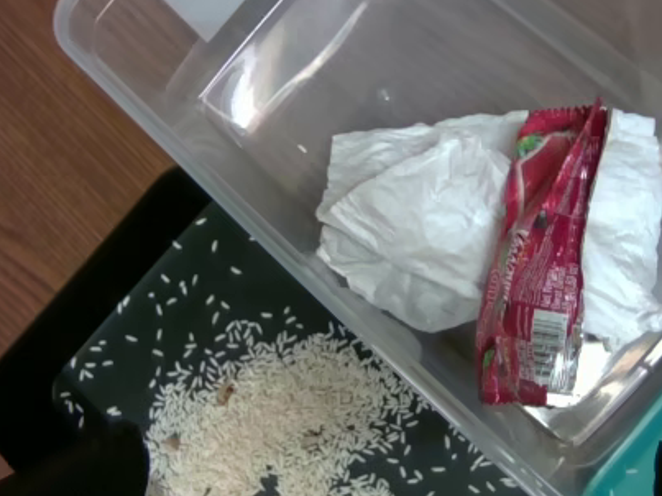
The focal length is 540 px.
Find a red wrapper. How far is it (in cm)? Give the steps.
Pixel: (528, 332)
Opposite edges: (520, 403), (556, 110)
Size in pixels = √((556 − 520)² + (403 − 110)²) = 295 px
Actual size ≈ 12.7 cm
Distance from the camera = focal length × actual size ÷ size in pixels = 540 × 12.7 ÷ 295 = 23.2 cm
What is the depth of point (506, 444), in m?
0.199
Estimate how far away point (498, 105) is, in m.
0.298
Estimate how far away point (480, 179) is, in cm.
24.0
